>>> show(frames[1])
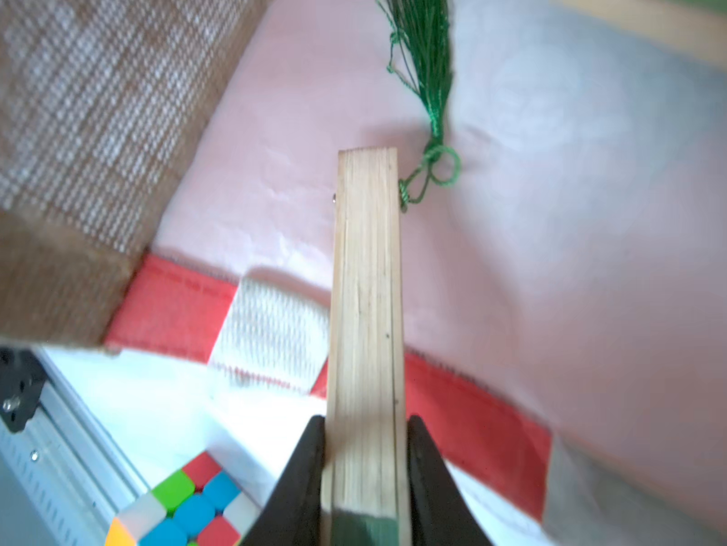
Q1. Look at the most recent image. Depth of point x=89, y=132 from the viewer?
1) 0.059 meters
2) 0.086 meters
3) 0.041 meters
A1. 2

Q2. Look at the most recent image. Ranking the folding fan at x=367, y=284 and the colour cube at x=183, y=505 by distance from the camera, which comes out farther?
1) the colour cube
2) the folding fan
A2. 1

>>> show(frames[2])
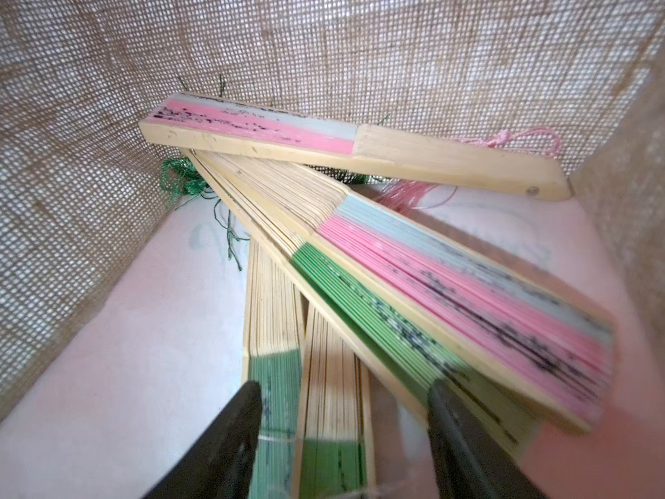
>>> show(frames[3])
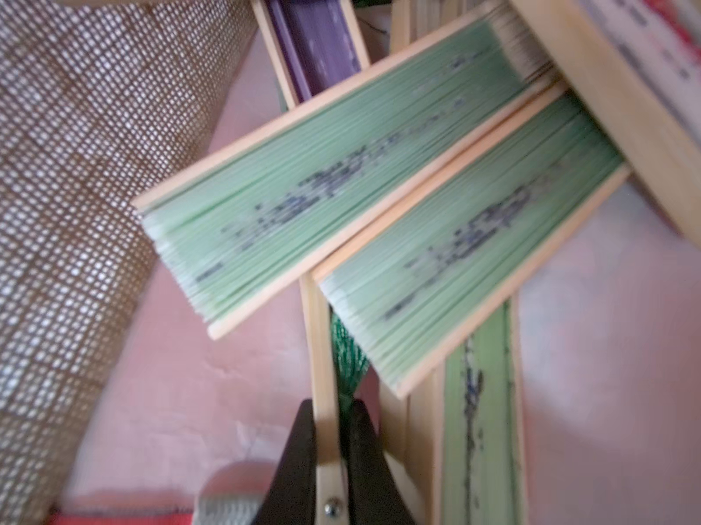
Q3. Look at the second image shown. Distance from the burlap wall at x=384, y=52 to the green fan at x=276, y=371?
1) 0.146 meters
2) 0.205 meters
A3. 1

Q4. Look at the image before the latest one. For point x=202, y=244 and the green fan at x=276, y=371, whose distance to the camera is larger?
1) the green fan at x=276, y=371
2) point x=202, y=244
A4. 2

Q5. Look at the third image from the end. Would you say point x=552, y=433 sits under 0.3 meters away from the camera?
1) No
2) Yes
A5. 2

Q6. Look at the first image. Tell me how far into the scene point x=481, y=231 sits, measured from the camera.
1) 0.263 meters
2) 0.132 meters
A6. 2

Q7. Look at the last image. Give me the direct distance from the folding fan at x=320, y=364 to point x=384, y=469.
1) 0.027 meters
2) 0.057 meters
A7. 1

